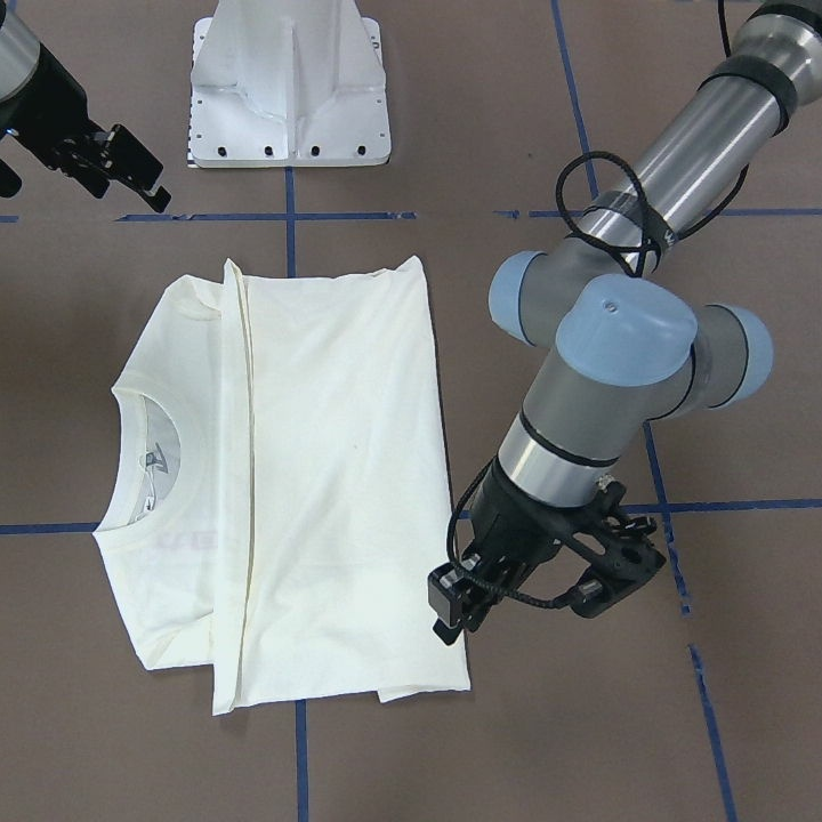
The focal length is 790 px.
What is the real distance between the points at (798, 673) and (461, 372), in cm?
46.2
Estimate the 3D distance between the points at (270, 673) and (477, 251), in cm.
56.2
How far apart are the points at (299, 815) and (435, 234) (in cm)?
67.7
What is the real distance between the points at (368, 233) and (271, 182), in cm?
14.8
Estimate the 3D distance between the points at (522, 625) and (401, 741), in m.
0.168
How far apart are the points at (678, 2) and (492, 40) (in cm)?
30.2
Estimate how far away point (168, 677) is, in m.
0.759
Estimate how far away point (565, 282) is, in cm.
64.7
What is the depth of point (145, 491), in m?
0.833
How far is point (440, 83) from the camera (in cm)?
111.5
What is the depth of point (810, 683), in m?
0.786
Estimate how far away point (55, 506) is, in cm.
82.7
